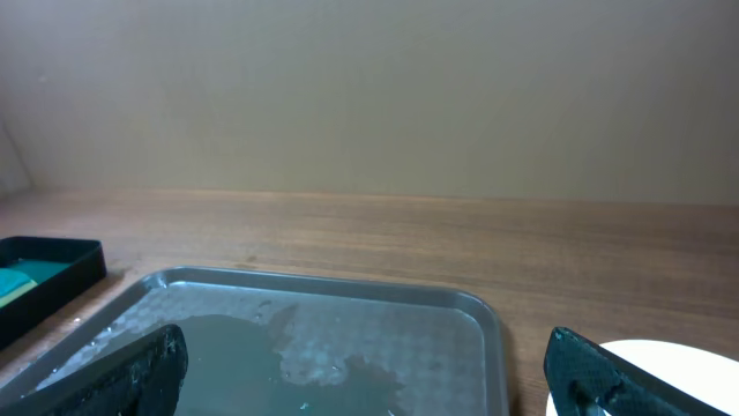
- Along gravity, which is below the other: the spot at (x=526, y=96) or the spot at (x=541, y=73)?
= spot at (x=526, y=96)
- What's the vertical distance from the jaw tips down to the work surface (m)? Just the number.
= 0.188
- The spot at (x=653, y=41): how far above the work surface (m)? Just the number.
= 0.219
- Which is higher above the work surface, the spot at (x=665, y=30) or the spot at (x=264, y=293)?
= spot at (x=665, y=30)
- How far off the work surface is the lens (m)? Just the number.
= 0.260
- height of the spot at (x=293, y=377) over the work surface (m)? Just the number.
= 0.000
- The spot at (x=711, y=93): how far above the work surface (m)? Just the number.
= 0.153
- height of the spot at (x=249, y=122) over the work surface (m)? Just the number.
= 0.130
